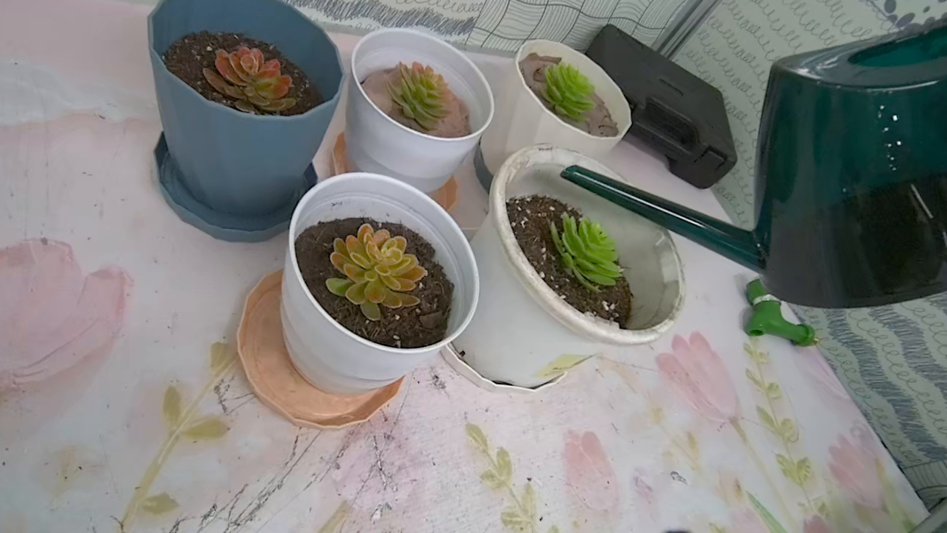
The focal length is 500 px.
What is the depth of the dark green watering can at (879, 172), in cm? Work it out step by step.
True size ≈ 15.9 cm
Opposite edges: (839, 47), (920, 297)
Apparent size = √((920 - 839)² + (297 - 47)²) = 263 px
Distance = focal length × true size / apparent size = 500 × 15.9 / 263 = 30.2 cm
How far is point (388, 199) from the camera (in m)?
0.36
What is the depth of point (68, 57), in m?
0.45
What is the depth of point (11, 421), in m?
0.30
